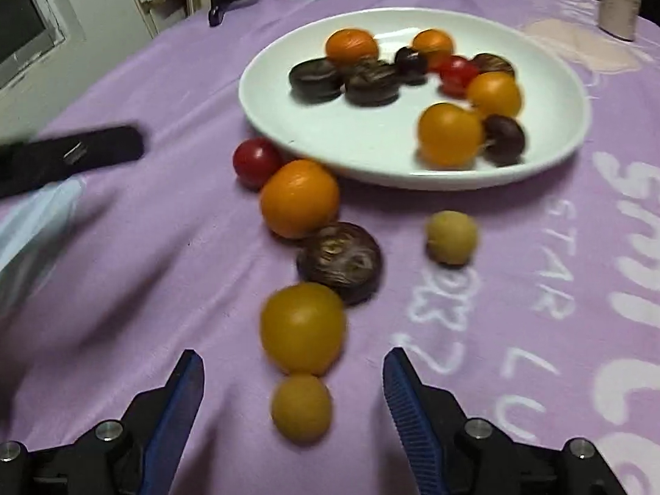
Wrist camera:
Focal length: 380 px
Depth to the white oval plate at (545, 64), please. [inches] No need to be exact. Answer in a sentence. The white oval plate at (545, 64) is at a depth of 9 in.
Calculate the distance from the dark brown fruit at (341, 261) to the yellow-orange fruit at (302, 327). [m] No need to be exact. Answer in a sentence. A string stretched from the dark brown fruit at (341, 261) to the yellow-orange fruit at (302, 327) would measure 0.04 m.
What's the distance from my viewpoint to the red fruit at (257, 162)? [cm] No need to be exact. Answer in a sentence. The red fruit at (257, 162) is at a depth of 21 cm.
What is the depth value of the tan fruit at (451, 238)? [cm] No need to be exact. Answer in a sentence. The tan fruit at (451, 238) has a depth from the camera of 16 cm.
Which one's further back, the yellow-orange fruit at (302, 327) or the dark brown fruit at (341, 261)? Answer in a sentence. Of the yellow-orange fruit at (302, 327) and the dark brown fruit at (341, 261), the one sitting further away is the dark brown fruit.
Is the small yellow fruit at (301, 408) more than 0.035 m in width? no
